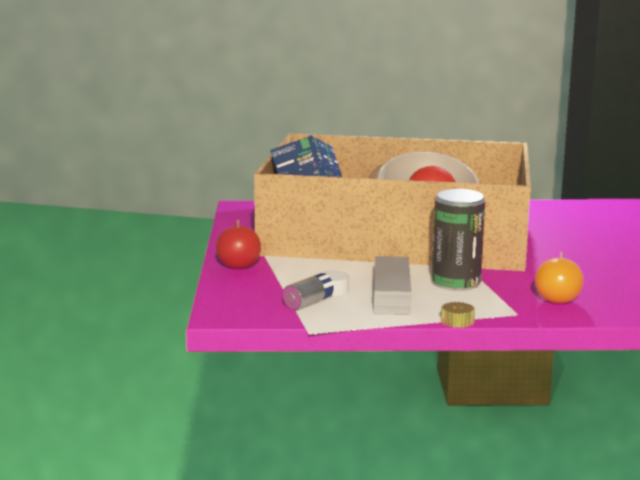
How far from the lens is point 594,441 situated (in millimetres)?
2795

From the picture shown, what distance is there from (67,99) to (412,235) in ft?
11.049

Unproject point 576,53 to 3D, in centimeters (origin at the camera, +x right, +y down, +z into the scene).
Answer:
(80.4, -58.5, 341.3)

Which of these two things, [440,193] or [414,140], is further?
[414,140]

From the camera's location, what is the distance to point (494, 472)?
2.648 m

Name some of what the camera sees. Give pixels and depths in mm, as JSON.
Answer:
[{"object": "can", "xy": [458, 239], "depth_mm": 1401}, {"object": "block", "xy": [392, 285], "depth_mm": 1360}]

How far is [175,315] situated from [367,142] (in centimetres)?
196.8

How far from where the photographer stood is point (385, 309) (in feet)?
4.420

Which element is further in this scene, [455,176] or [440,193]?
[455,176]

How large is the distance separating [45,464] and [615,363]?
1666 mm

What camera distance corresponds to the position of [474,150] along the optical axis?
1.720 m

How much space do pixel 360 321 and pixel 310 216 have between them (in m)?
0.247

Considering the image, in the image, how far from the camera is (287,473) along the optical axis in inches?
103.93

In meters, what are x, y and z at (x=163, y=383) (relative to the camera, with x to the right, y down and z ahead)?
(-0.446, 0.409, 3.106)

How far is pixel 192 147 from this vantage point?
4527 millimetres

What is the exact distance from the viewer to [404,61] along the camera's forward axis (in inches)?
165.05

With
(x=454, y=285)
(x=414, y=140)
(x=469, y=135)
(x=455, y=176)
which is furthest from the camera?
(x=469, y=135)

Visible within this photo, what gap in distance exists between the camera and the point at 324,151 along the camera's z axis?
1.640m
